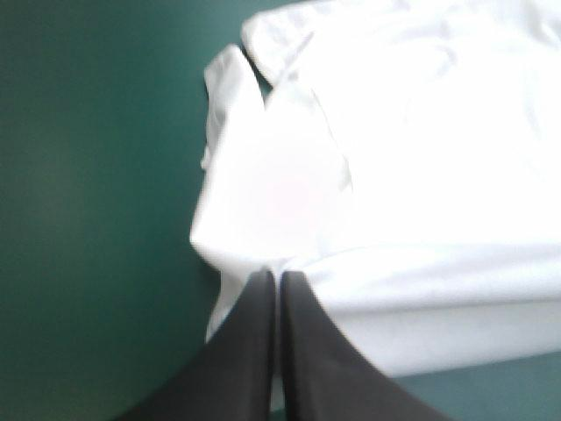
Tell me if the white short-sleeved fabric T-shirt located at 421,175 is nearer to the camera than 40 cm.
yes

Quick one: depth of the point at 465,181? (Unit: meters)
0.241 m

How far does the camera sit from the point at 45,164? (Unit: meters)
0.264 m

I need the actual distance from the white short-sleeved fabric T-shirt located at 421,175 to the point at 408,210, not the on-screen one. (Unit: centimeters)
2.4 cm

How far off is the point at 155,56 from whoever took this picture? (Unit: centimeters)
30.7 cm

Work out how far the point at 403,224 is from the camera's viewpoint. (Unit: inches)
8.9 in

